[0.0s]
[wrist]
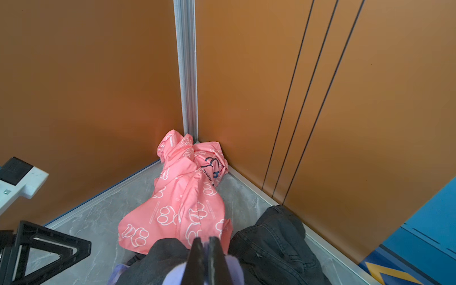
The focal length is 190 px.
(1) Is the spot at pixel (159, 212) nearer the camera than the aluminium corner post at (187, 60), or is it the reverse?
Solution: The spot at pixel (159, 212)
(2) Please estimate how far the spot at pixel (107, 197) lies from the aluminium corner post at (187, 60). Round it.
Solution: 47 cm
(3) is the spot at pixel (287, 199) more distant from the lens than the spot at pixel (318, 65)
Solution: Yes
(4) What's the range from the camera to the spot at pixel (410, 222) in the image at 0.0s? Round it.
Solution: 39 cm
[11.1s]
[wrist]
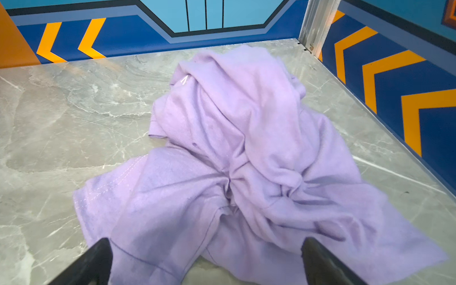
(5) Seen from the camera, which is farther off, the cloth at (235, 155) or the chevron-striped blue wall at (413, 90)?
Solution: The chevron-striped blue wall
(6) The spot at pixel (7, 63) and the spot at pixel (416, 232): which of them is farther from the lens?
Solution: The spot at pixel (7, 63)
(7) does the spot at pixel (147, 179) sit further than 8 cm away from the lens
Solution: Yes
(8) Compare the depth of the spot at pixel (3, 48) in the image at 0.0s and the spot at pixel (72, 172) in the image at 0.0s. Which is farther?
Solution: The spot at pixel (72, 172) in the image at 0.0s
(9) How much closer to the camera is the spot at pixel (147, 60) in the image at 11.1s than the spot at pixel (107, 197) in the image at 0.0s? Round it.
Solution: 19 cm
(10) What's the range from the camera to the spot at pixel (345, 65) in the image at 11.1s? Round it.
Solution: 39 cm
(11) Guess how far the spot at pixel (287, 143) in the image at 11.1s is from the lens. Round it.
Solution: 14 cm
